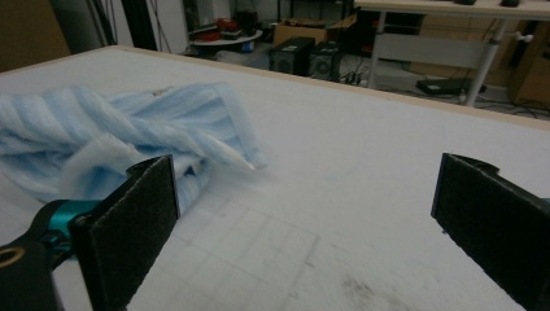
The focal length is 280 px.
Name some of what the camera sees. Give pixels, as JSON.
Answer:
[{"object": "cloth", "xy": [110, 139]}]

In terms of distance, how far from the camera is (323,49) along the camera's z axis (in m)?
1.696

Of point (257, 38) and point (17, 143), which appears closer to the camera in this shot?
point (17, 143)

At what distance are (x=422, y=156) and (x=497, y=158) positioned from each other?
72 mm

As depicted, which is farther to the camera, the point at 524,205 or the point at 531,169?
the point at 531,169

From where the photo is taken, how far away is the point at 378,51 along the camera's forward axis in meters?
1.690

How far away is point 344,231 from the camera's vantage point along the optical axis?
0.665 ft

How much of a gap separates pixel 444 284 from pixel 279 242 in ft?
0.343

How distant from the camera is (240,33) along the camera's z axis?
8.258ft

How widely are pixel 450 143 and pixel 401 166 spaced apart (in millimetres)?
78

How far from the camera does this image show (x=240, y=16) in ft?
8.470

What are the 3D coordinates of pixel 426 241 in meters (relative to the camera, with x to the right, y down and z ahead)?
(0.106, 0.060, 0.195)

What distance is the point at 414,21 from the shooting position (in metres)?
2.015

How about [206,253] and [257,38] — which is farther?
[257,38]

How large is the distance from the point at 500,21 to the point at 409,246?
68.33 inches

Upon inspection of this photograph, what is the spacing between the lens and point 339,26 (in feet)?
7.841

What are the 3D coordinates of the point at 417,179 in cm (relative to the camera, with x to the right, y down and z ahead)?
(12.7, 2.1, 24.9)

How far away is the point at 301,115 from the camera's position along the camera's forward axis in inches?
13.70
